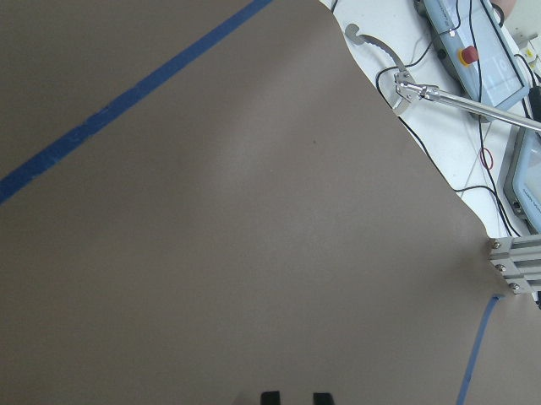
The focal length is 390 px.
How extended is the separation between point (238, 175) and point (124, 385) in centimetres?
15.5

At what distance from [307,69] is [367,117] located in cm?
8.0

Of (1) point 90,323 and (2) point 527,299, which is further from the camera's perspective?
(2) point 527,299

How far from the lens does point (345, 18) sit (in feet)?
1.90

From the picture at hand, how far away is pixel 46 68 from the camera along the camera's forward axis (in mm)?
236

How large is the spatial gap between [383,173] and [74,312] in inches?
11.50

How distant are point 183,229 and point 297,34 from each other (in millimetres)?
218

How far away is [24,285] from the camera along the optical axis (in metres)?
0.21

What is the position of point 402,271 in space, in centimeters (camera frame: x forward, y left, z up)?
(37.1, -12.5, -6.3)

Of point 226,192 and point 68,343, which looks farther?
point 226,192

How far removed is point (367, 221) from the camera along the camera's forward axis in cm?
36.0

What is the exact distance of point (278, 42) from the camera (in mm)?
347

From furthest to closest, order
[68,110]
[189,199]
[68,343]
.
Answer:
[189,199]
[68,110]
[68,343]

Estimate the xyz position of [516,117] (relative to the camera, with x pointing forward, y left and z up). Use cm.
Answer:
(69.3, -43.3, 15.4)

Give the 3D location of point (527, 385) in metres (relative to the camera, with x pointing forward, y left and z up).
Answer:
(0.445, -0.292, -0.206)

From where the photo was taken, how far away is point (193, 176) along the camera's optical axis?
27.4cm

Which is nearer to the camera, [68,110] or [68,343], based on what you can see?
[68,343]

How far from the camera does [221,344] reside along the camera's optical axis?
259 millimetres

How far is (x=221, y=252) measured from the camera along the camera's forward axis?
27.3 cm

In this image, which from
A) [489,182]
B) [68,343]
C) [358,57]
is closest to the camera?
[68,343]

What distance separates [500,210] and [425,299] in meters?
0.42

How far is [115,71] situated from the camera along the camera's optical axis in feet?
0.85

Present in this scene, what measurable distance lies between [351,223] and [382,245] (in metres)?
0.04
